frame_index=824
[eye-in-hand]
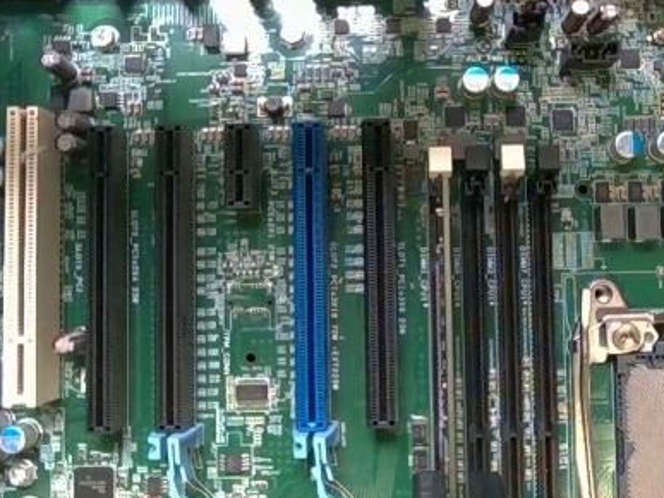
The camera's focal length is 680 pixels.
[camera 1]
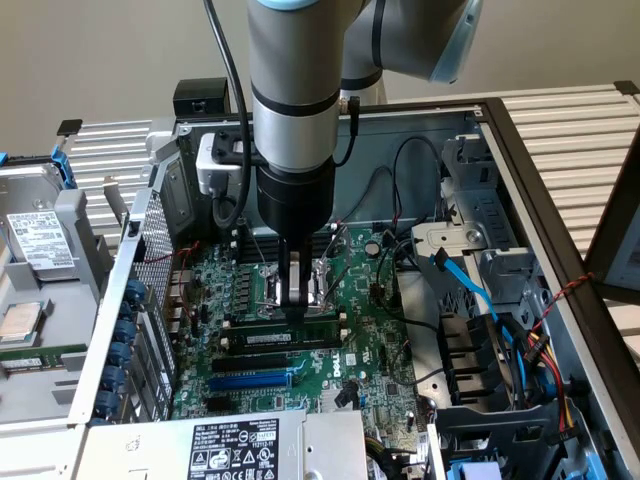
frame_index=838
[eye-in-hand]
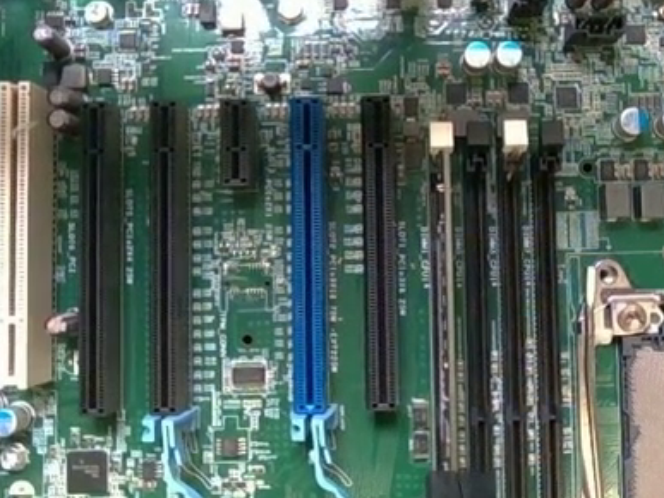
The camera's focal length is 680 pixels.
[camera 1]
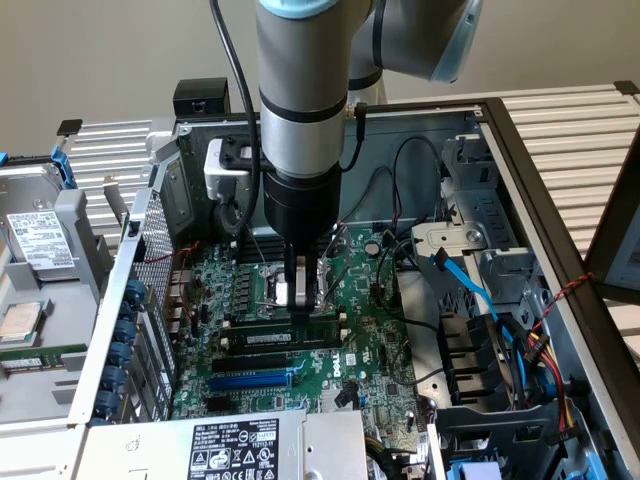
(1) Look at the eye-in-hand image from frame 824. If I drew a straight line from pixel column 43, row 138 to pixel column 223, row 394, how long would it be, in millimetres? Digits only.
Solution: 92
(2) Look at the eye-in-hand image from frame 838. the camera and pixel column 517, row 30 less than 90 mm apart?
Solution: No.
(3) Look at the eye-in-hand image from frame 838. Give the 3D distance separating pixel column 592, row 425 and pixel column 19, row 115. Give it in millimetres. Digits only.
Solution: 187
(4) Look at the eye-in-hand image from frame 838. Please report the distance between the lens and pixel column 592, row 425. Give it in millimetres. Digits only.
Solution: 192
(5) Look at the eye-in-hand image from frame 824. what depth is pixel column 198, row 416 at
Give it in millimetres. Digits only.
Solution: 211
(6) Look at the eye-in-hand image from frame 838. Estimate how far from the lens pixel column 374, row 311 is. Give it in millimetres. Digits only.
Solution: 198
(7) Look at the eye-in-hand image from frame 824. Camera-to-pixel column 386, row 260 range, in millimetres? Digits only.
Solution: 202
